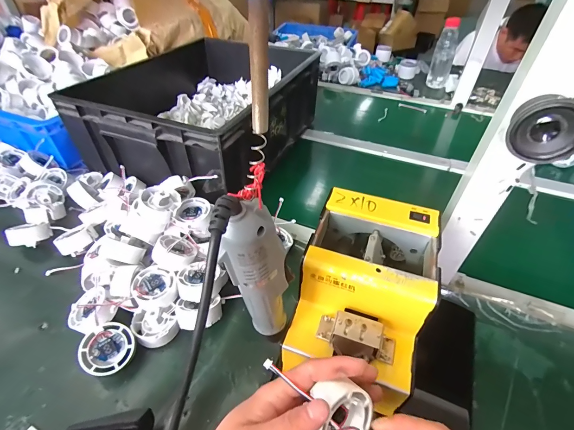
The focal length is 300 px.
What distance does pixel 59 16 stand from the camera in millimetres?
751

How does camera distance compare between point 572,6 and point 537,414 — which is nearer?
point 572,6

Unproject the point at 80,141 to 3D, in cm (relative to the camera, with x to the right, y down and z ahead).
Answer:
(-38.5, -13.8, 56.9)

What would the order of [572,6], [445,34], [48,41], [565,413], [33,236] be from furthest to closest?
1. [445,34]
2. [48,41]
3. [33,236]
4. [565,413]
5. [572,6]

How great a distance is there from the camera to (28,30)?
103.2cm

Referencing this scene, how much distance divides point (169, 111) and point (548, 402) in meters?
0.817

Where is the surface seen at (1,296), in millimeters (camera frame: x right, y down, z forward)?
(-406, 116, 432)

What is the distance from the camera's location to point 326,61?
1033 mm

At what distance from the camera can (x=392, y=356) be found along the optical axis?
289mm

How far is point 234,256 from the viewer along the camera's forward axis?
7.62 inches

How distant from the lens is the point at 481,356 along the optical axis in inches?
14.42

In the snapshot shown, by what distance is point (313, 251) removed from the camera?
0.295 m

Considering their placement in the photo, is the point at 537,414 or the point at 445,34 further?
the point at 445,34

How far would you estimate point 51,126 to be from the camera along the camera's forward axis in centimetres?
54.8

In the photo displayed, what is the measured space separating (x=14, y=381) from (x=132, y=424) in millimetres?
188

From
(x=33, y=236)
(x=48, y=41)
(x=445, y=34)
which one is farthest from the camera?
(x=445, y=34)

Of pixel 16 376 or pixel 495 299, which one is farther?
pixel 495 299

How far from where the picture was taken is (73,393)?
0.333 m

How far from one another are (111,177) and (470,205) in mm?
577

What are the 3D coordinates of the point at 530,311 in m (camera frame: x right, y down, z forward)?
(0.320, 0.127, 0.400)

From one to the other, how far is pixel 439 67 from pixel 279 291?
3.377 feet

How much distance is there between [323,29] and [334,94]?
1265 millimetres

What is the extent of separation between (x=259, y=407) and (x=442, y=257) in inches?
11.11
